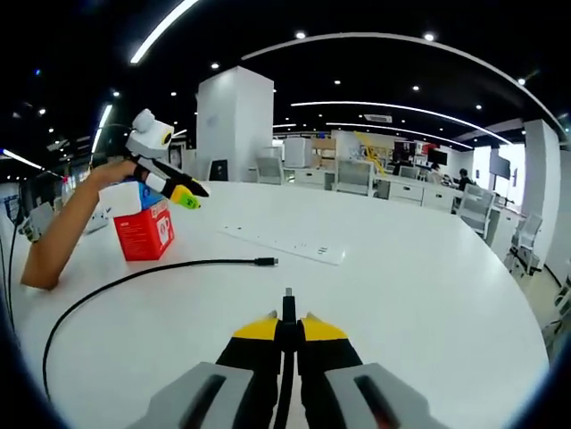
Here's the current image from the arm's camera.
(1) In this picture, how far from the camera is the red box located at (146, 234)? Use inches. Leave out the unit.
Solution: 10.0
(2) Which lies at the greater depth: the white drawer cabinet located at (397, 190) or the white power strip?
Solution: white drawer cabinet
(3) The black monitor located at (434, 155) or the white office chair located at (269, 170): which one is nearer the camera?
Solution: white office chair
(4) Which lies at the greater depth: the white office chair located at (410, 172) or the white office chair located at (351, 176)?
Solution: white office chair located at (410, 172)
